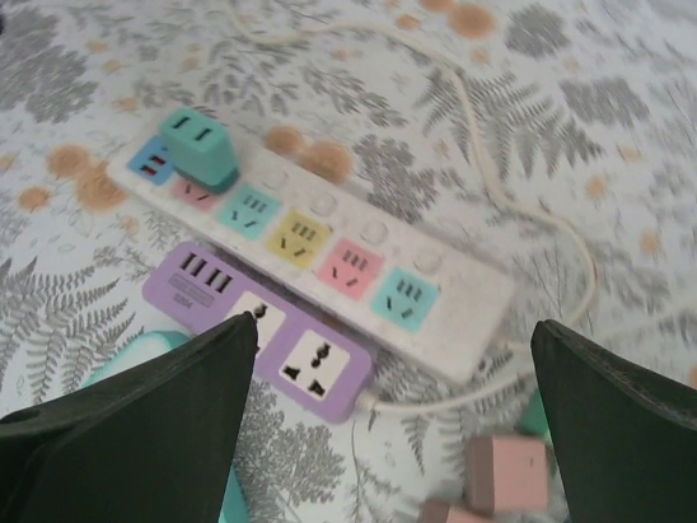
1. Suppose the teal charger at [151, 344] slid a tiny bit left within the picture. Would its on-screen distance from the purple power strip grow? Format: JSON
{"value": "yes"}
2. Compared with the purple power strip, does the teal plug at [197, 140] have more room between it and the photo's top edge? Format: JSON
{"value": "no"}
3. Which half of the photo could you skip when looking for the teal plug, left or right? Format: JSON
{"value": "right"}
4. A crop window is centered on the teal charger. To re-center it on the purple power strip, which way should it slide, left or right? Format: JSON
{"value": "right"}
